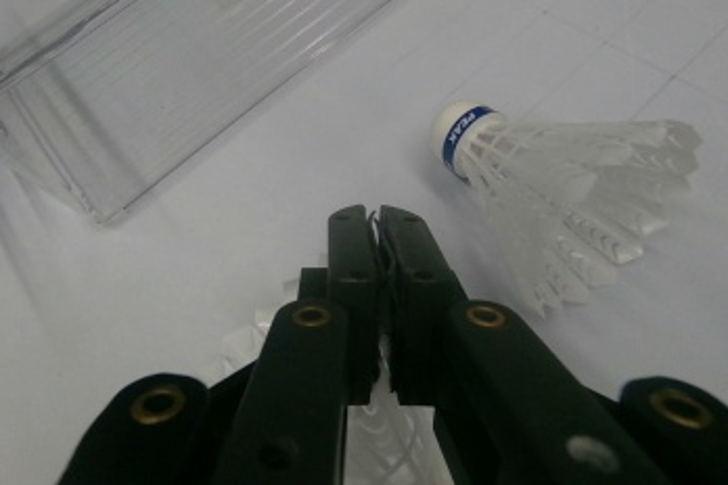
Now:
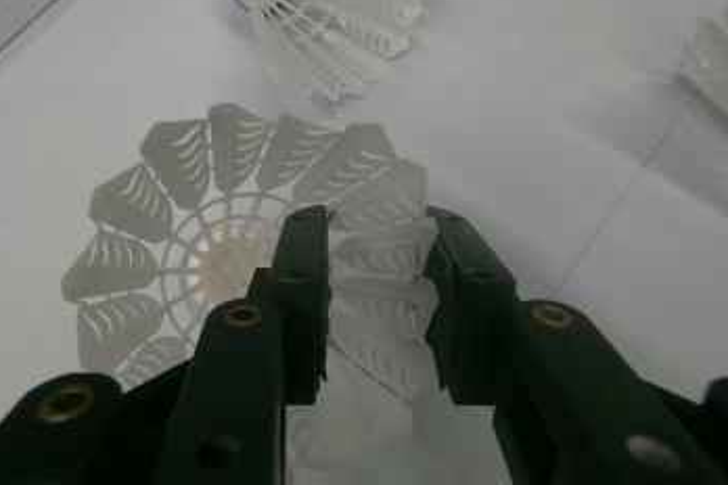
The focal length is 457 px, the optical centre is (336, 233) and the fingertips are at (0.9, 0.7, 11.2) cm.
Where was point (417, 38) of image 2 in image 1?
[650, 246]
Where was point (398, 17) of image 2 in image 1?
[634, 222]
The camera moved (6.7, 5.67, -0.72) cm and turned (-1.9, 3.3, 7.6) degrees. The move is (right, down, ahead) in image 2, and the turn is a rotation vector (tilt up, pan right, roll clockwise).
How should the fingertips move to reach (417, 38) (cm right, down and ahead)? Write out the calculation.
In image 1: (650, 246)
Lens distortion: small
Without the rotation = (650, 246) rotated by (1.9, -3.3, -7.6) degrees = (611, 192)
Disparity in x = 611 − 417 = 194 px
Pixels from centre = 611 − 336 = 275 px
Depth = (focal length × move right − pixels from centre × move ahead) ÷ disparity = (457 × 6.7 − 275 × (-0.72)) ÷ 194 = (3061.9 − (-198)) ÷ 194 = 3259.9 ÷ 194 = 16.8 cm
Right of the camera = (x − centre x) × depth ÷ focal length = (417 − 336) × 16.8 ÷ 457 = 3.0 cm
Down from the camera = (y − centre y) × depth ÷ focal length = (38 − 233) × 16.8 ÷ 457 = -7.2 cm
Offset = (right, down, depth) − fingertips = (3.0, -7.2, 16.8) − (0.9, 0.7, 11.2) = (2.1, -7.9, 5.6) cm
Would the fingertips close on that exact spot? no
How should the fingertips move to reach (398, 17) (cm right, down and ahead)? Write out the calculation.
In image 1: (634, 222)
Lens distortion: small
Without the rotation = (634, 222) rotated by (1.9, -3.3, -7.6) degrees = (594, 171)
Disparity in x = 594 − 398 = 196 px
Pixels from centre = 594 − 336 = 258 px
Depth = (focal length × move right − pixels from centre × move ahead) ÷ disparity = (457 × 6.7 − 258 × (-0.72)) ÷ 196 = (3061.9 − (-185.76)) ÷ 196 = 3247.66 ÷ 196 = 16.6 cm
Right of the camera = (x − centre x) × depth ÷ focal length = (398 − 336) × 16.6 ÷ 457 = 2.3 cm
Down from the camera = (y − centre y) × depth ÷ focal length = (17 − 233) × 16.6 ÷ 457 = -7.8 cm
Offset = (right, down, depth) − fingertips = (2.3, -7.8, 16.6) − (0.9, 0.7, 11.2) = (1.4, -8.5, 5.4) cm
Would the fingertips close on that exact spot? no
